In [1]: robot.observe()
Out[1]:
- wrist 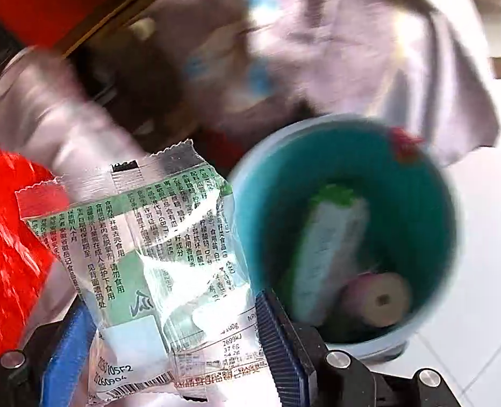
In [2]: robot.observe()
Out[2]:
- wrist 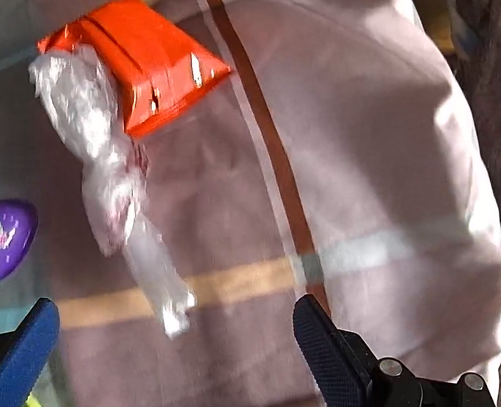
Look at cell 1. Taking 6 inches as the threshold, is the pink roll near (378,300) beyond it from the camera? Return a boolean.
True

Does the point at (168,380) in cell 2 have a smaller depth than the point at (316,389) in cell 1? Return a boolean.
False

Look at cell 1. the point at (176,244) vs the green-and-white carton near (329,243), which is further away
The green-and-white carton near (329,243).

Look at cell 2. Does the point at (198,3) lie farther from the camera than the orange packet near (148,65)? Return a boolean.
True

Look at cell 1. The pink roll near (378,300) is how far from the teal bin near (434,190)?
Roughly 4.7 inches.

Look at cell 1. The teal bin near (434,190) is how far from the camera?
Roughly 11.0 inches.

